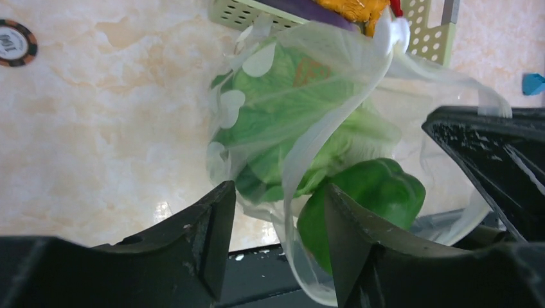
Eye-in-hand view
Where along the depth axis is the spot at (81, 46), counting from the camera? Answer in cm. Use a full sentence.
Looking through the camera, the spot at (81, 46) is about 26.0 centimeters away.
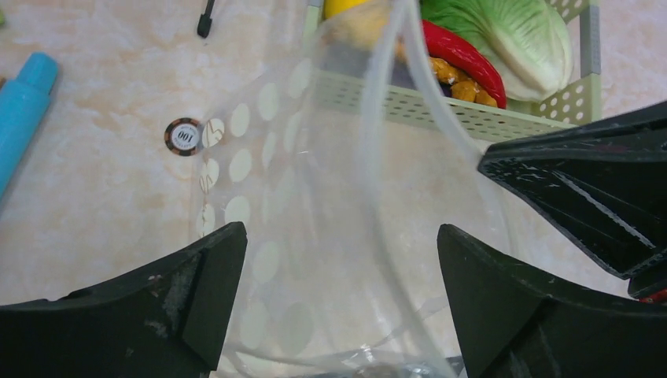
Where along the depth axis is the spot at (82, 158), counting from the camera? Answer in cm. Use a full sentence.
Looking through the camera, the spot at (82, 158) is about 31.7 centimeters away.
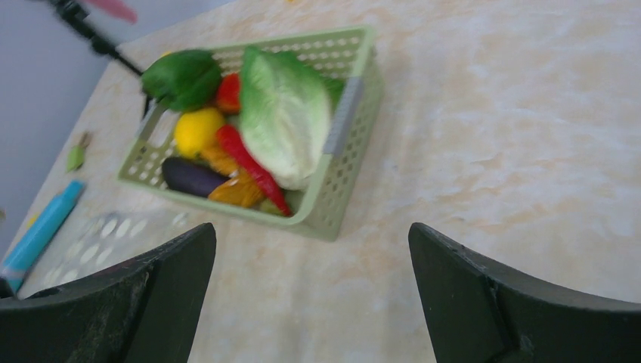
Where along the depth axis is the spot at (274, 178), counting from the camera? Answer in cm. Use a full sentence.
Looking through the camera, the spot at (274, 178) is about 33.5 centimeters away.
